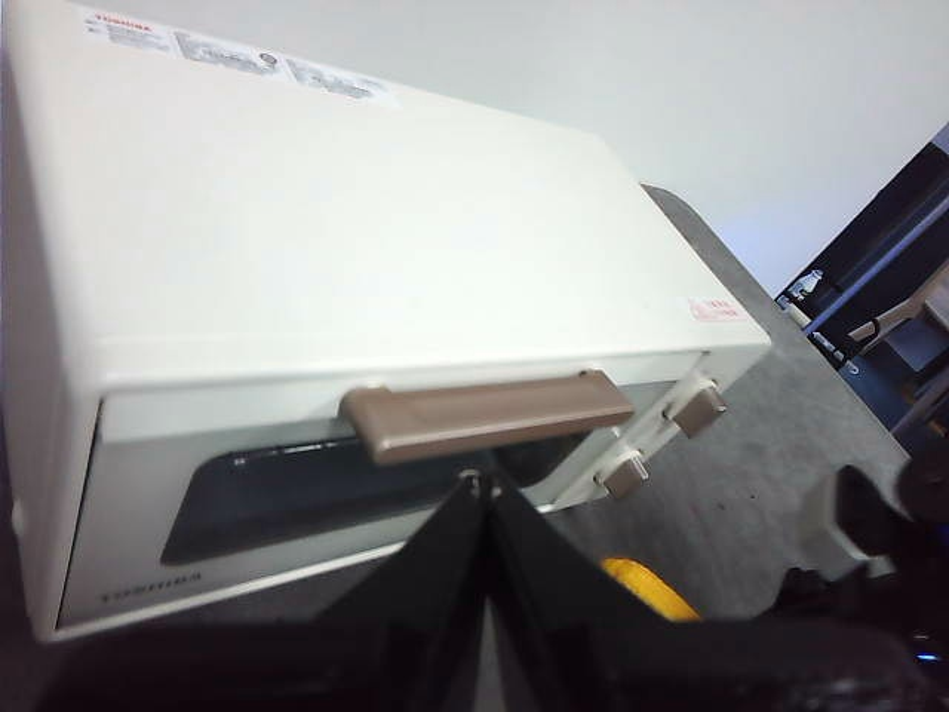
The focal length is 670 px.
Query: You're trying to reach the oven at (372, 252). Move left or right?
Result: left
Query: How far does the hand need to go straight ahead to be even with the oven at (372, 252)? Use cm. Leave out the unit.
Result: 16.5
